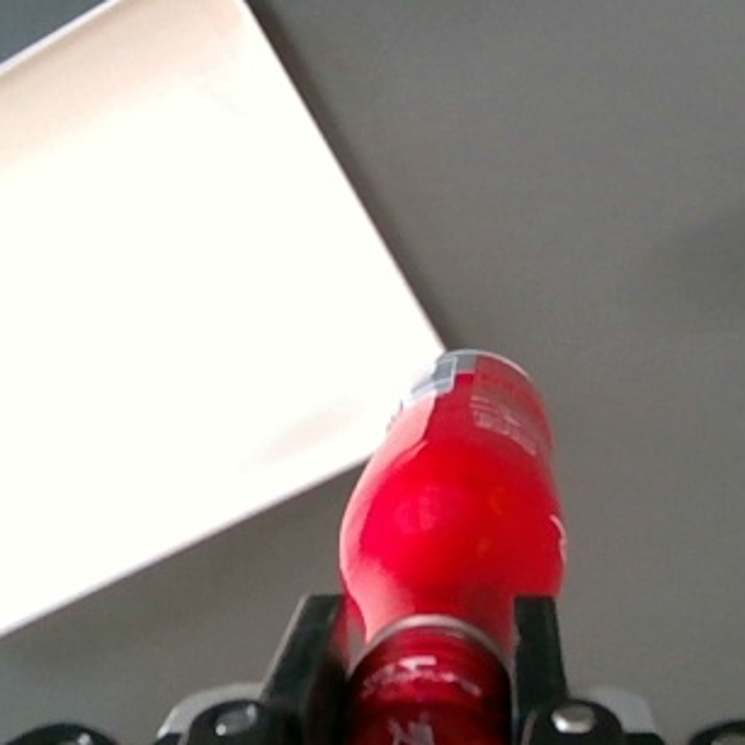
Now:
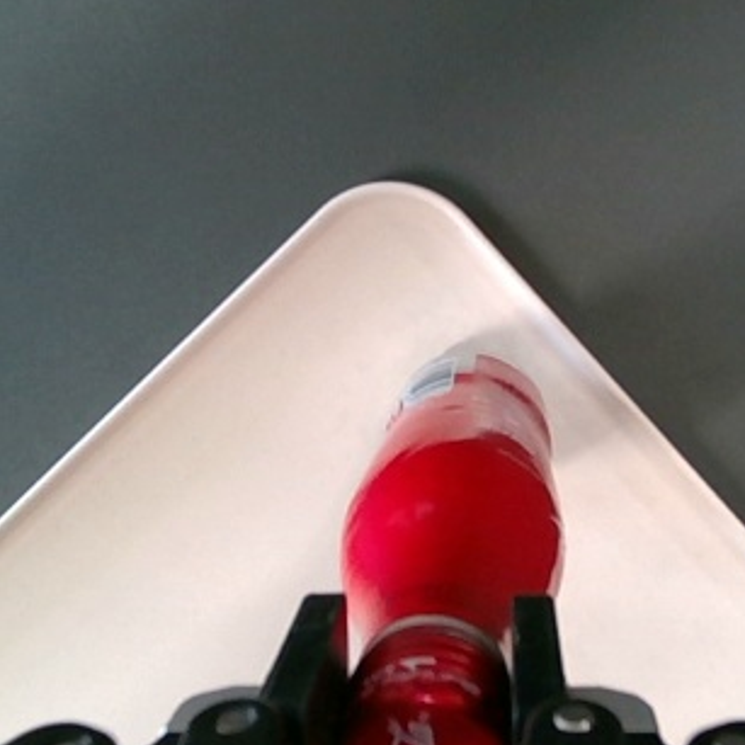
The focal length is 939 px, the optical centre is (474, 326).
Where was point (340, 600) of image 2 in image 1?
on the gripper
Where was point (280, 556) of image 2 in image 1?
[78, 218]
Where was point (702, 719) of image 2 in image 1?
[344, 392]
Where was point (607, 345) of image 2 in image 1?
[330, 124]
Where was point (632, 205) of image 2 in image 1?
[365, 31]
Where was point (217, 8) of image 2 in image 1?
out of view
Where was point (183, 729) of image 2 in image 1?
on the gripper
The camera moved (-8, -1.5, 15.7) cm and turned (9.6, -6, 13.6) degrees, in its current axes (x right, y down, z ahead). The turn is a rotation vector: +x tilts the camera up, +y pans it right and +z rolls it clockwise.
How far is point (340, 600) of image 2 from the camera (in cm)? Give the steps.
Match in image 1: it moves with the camera, so can't triangulate
Depth ~ 15.2 cm
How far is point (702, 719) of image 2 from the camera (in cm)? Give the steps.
Match in image 1: (344, 392)
Lens distortion: small
With the camera's turn undone = (344, 392) rotated by (-9.6, 6, -13.6) degrees = (479, 569)
Parallax in x = 479 - 702 = -223 px
Pixels from centre = 479 - 474 = 5 px
Depth = (focal length * move right - pixels from centre * move ahead) / parallax = (939 * (-8) - 5 * 15.7) / (-223) = (-7512 - 78.5) / (-223) = -7590.5 / (-223) = 34.0 cm
